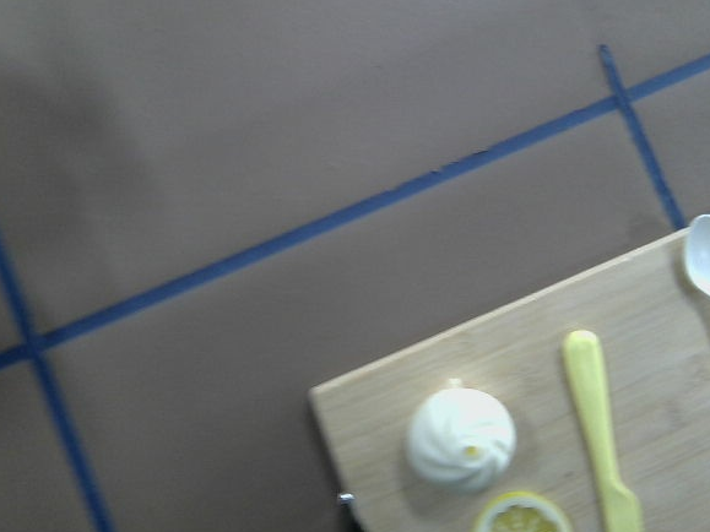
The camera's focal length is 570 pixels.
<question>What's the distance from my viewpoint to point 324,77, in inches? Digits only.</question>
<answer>14.5</answer>
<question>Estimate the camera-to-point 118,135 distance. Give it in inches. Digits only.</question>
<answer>14.0</answer>
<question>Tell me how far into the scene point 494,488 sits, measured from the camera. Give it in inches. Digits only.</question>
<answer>13.2</answer>
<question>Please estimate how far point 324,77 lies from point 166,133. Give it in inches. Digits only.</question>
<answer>4.2</answer>
